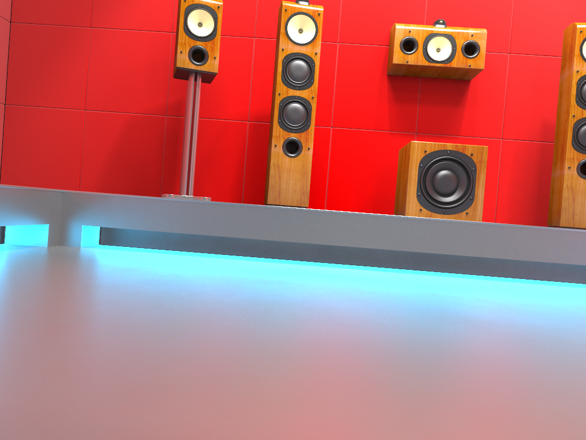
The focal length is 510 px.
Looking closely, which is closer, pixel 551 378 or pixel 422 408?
pixel 422 408

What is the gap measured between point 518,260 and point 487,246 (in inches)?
11.8

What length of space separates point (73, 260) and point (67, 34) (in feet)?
6.15

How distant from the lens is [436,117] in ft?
9.81

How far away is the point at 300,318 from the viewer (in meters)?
1.13

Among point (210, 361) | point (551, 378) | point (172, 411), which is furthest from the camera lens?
point (551, 378)

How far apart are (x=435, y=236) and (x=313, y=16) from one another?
3.98 ft

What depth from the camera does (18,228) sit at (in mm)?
2198

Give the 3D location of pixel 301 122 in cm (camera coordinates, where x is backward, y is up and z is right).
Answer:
(-248, 47, 4)

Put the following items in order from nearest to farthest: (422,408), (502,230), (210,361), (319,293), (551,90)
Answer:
(422,408)
(210,361)
(319,293)
(502,230)
(551,90)

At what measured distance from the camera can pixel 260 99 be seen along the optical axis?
303cm

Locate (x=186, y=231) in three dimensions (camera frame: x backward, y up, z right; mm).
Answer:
(-2266, -50, -474)

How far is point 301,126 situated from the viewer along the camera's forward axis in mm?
2478

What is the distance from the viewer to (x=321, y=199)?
303 cm

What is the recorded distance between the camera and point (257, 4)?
9.94 ft

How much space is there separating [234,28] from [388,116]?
3.47 ft

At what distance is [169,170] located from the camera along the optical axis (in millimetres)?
3065

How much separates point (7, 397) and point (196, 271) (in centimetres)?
119

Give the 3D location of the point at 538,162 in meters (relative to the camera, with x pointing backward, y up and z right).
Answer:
(-2.97, 0.33, 1.43)

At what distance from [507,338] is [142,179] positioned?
2.46 meters

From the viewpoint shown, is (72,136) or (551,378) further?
(72,136)

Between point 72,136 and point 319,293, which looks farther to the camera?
point 72,136

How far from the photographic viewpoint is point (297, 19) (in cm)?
248
